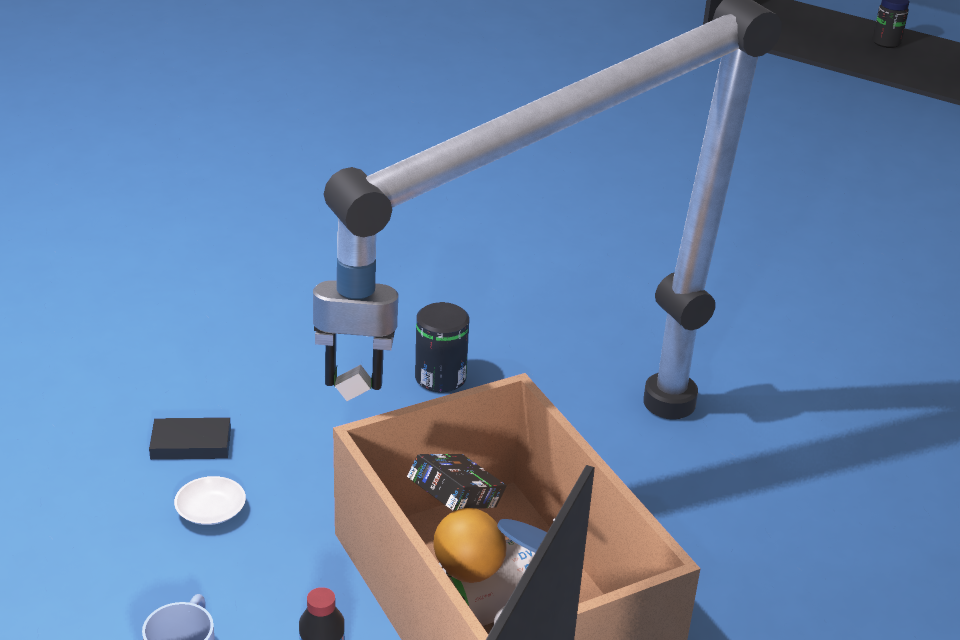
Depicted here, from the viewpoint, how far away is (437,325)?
1965 millimetres

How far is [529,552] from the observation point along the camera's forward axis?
1.64 metres

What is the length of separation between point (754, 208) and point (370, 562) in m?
1.13

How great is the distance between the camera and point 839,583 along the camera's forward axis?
174.3 cm

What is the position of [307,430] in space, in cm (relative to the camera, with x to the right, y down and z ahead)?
(-23.5, 15.0, 193.8)

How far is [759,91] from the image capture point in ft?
9.48

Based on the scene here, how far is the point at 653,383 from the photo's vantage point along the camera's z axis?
2003 millimetres

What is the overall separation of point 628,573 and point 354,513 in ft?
1.08

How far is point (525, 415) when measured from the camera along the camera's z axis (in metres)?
1.78

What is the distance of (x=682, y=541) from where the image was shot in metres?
1.79

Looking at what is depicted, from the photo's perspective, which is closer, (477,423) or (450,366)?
(477,423)

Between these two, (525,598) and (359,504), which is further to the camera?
(359,504)

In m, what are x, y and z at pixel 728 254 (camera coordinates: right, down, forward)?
(0.412, -0.109, 2.365)

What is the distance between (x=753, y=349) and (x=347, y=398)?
718 mm

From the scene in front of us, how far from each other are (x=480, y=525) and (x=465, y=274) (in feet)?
2.56

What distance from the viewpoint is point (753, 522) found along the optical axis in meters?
1.83
